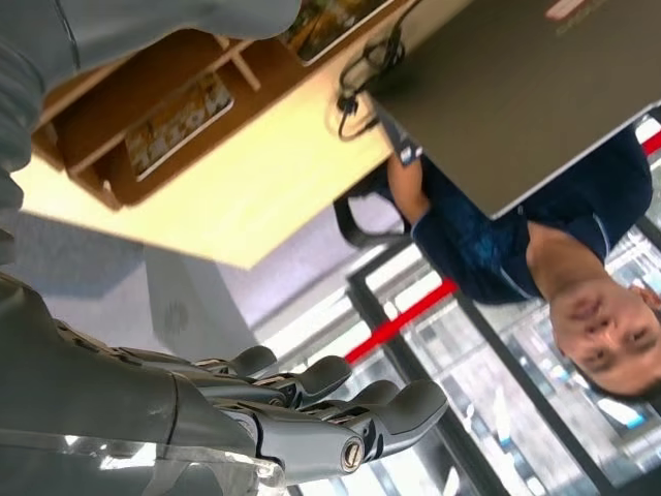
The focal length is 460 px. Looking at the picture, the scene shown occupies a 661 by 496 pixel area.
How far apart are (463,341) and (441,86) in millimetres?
3372

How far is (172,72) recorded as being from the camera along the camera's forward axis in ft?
0.730

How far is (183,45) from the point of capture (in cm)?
22.5

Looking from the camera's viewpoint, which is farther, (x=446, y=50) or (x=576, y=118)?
(x=446, y=50)

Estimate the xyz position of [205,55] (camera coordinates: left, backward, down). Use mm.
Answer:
(61, -220, -93)

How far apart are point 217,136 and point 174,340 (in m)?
1.407

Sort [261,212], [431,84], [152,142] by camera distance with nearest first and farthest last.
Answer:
[152,142], [431,84], [261,212]

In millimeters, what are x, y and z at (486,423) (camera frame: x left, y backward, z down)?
(-1159, -3438, 1300)

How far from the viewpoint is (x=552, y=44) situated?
0.406m

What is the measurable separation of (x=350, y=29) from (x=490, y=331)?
12.004 ft

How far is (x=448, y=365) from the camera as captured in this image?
3.566 metres

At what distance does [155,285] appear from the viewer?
1601mm

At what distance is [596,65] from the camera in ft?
1.198

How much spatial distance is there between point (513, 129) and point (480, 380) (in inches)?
135.97

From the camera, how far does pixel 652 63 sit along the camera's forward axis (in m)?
0.335

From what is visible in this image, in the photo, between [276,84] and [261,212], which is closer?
[276,84]

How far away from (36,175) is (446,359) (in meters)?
3.527

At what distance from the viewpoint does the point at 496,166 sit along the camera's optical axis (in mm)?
370

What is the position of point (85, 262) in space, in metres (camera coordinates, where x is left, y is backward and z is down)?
(0.914, -1.685, 0.056)

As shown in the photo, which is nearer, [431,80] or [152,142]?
[152,142]

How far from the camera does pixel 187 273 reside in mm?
1561

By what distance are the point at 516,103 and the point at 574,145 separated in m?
0.076

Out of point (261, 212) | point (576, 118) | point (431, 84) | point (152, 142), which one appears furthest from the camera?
point (261, 212)
